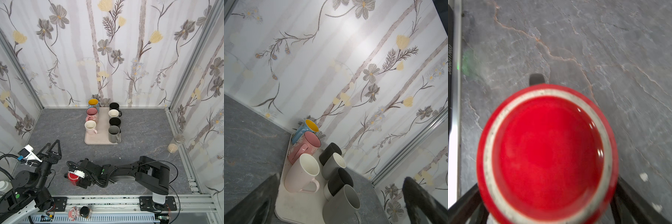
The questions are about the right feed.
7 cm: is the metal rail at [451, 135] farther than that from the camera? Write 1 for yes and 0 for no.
1
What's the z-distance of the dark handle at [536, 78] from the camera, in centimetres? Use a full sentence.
The camera sees the dark handle at [536, 78] at a depth of 17.7 cm.
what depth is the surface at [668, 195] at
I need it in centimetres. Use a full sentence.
The surface at [668, 195] sits 15.6 cm from the camera.
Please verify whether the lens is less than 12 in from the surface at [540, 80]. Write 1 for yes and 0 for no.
1
